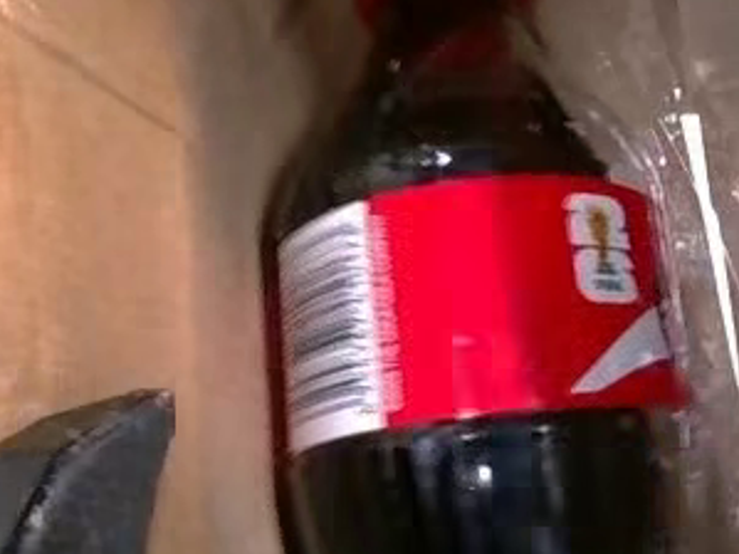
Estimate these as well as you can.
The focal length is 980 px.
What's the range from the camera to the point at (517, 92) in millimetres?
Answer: 142mm
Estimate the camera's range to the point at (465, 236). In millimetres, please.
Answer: 131mm
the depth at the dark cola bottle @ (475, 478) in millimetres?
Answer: 119mm
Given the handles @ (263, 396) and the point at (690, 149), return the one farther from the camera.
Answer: not found
